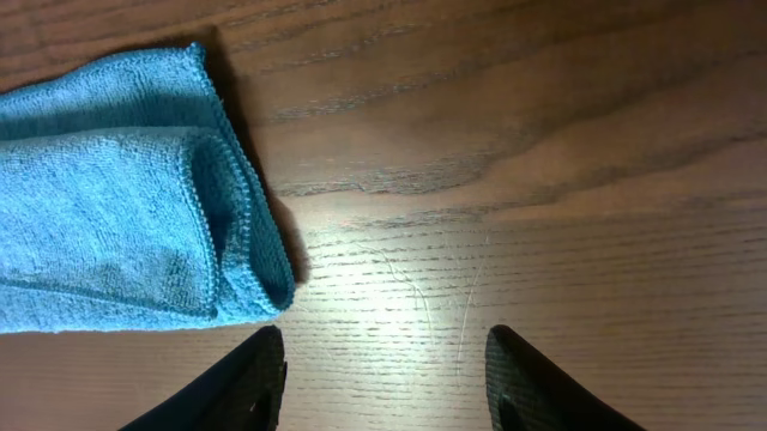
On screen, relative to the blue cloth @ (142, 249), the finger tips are lower.
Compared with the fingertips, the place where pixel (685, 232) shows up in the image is higher.
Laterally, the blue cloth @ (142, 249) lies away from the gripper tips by 4 inches to the left.
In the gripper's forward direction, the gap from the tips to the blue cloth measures 3 inches.
